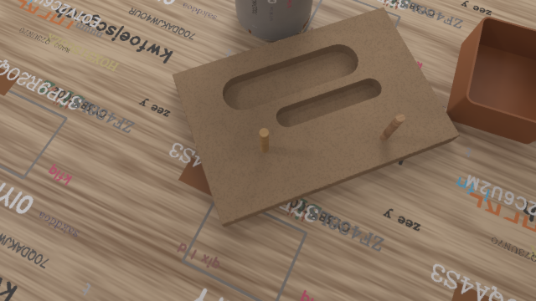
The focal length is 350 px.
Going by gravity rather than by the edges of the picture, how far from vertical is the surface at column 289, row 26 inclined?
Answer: approx. 0°
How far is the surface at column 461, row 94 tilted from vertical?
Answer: approx. 0°
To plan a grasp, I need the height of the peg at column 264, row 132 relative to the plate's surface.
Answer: approx. 36 mm
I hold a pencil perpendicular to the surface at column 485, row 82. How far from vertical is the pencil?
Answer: approx. 0°
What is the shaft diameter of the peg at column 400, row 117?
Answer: approx. 7 mm
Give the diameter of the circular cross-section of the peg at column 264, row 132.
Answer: approx. 7 mm
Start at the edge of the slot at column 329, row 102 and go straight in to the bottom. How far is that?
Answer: approx. 12 mm
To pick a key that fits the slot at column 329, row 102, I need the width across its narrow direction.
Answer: approx. 19 mm
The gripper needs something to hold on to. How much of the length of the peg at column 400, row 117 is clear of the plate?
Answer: approx. 40 mm
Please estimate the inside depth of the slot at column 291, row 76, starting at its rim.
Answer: approx. 12 mm
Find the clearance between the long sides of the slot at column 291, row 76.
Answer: approx. 34 mm
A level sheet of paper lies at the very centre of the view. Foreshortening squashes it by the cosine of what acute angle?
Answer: approx. 19°
